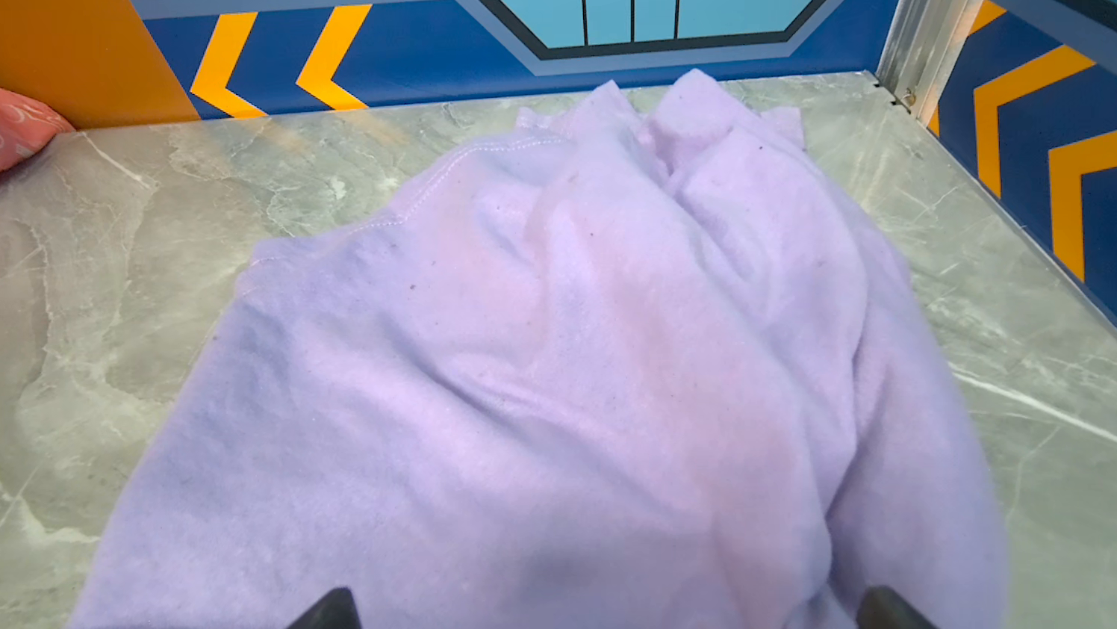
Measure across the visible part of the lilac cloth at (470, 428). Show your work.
Actual size ≈ 24.9 cm
Edges: (163, 428), (973, 430)
Apparent size = √((973 - 163)² + (430 - 428)²) = 810 px
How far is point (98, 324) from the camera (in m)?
0.248
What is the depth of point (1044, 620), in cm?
15.4
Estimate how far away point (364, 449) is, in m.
0.174
